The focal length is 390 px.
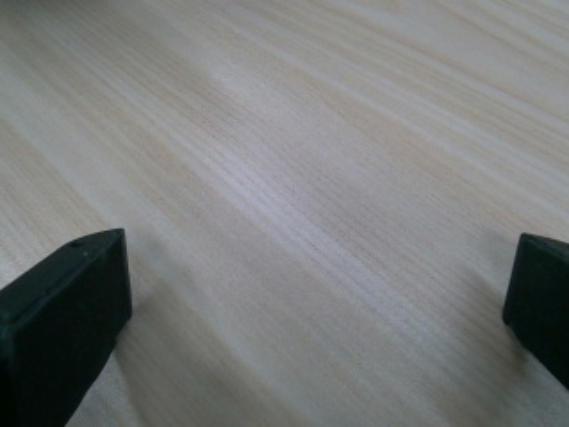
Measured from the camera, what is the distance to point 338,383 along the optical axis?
90 millimetres

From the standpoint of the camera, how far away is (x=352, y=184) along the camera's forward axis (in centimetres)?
11.4

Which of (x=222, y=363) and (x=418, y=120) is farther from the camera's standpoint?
(x=418, y=120)

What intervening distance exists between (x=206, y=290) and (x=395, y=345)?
0.049 m

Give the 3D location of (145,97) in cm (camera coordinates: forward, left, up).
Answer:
(12.9, 4.7, 3.9)

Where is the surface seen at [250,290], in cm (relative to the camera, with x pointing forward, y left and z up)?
(10.0, 0.9, -2.0)

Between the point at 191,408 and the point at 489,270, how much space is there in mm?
82

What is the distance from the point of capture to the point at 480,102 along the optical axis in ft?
0.425

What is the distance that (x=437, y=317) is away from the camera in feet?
0.320

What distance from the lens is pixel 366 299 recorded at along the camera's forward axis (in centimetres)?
9.9

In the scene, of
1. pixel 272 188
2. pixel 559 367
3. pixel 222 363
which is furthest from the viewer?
pixel 272 188

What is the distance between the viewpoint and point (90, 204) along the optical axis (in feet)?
0.361

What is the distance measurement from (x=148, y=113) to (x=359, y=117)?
0.224 ft

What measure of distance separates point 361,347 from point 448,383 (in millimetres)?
21

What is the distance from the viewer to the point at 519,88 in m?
0.133

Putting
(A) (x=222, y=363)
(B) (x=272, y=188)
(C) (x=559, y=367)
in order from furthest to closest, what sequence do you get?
(B) (x=272, y=188) > (A) (x=222, y=363) > (C) (x=559, y=367)

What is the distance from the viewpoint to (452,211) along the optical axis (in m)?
0.111

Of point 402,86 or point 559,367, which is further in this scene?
point 402,86

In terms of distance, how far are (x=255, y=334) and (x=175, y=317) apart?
0.068 feet

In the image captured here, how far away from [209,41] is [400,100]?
0.235 feet

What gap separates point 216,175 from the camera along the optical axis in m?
0.115

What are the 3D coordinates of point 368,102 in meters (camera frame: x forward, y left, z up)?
(0.129, -0.028, 0.037)

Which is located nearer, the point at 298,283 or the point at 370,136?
the point at 298,283
